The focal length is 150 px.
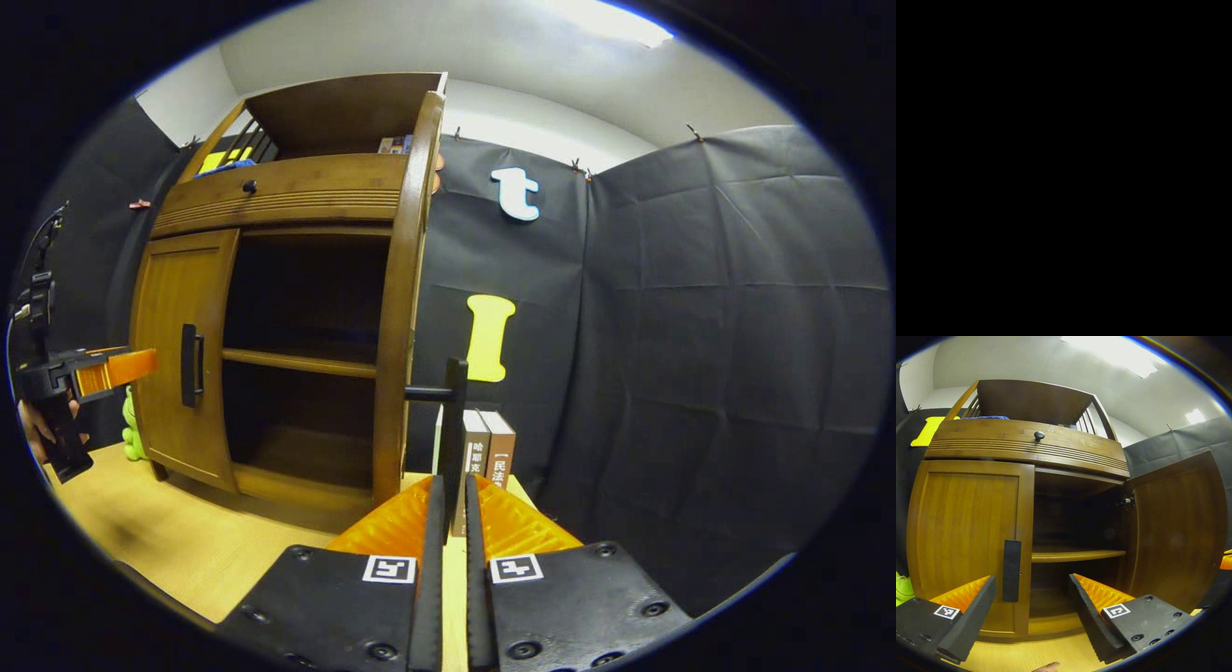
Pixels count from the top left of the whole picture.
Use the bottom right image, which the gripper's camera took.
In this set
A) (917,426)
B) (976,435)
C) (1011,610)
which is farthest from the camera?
(917,426)

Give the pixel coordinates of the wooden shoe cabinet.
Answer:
(1031,446)

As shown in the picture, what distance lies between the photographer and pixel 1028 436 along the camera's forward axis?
341 millimetres

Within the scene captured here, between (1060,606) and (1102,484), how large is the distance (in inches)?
21.06

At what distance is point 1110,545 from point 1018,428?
48.2 centimetres

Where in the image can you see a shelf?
(1076, 553)

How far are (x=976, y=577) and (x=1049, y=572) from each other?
471 mm

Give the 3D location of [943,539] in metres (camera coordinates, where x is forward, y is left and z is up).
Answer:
(0.222, 0.240, -0.085)

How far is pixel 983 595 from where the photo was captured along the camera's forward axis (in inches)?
3.64

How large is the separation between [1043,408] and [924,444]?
29.78 inches

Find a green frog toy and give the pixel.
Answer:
[900,587]

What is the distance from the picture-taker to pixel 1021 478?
312 millimetres

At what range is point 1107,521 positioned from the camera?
0.505m

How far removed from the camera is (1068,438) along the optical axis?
15.02 inches

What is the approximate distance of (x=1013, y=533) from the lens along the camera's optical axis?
0.287 metres

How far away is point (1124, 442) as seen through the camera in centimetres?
165.5

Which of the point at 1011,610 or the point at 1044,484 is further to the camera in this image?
the point at 1044,484

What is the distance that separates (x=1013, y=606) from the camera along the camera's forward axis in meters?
0.251

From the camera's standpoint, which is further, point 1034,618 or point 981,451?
point 1034,618

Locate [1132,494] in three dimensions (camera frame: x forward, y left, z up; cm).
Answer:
(39.5, -19.8, 3.0)
